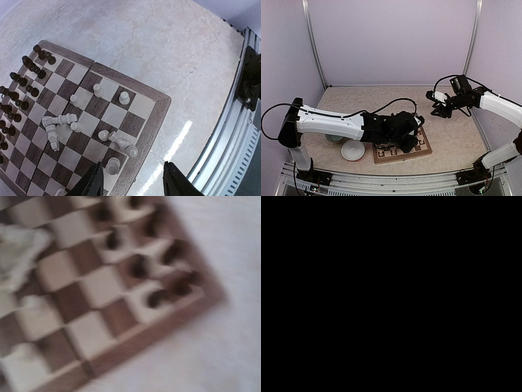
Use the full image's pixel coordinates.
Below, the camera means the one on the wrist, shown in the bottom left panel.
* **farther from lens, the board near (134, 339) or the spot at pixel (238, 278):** spot at pixel (238, 278)
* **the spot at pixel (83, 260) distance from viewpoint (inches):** 10.0
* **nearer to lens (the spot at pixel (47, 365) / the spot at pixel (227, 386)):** spot at pixel (47, 365)
